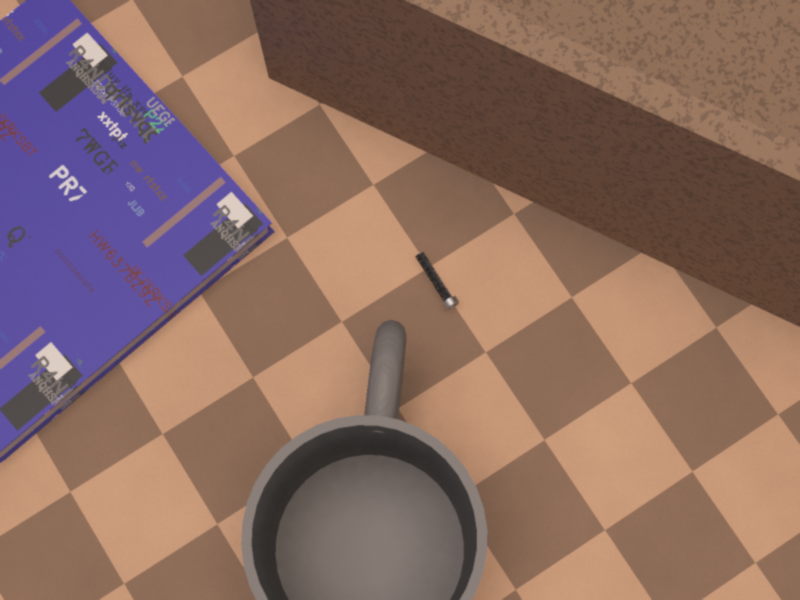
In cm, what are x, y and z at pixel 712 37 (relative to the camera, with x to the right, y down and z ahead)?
(12.0, -10.1, 51.0)

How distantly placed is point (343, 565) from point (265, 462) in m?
0.046

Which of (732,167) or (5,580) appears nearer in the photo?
(732,167)

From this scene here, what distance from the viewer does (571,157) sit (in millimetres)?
439

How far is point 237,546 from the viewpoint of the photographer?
1.539ft

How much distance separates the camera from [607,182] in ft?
1.458

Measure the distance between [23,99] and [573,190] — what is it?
0.206m

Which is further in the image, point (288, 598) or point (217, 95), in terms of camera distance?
point (217, 95)

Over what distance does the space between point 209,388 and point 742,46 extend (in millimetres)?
240

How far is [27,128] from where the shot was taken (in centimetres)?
49.1

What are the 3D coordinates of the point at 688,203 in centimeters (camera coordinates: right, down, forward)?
(9.3, -3.1, 42.8)

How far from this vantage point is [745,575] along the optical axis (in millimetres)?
467

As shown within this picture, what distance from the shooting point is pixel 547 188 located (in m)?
0.477

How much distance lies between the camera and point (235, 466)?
18.72 inches

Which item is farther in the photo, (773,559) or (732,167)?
(773,559)

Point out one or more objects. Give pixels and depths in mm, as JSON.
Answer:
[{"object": "bolt", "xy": [437, 282], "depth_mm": 486}]

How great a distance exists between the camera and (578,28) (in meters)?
0.511

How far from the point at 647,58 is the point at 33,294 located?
246 mm
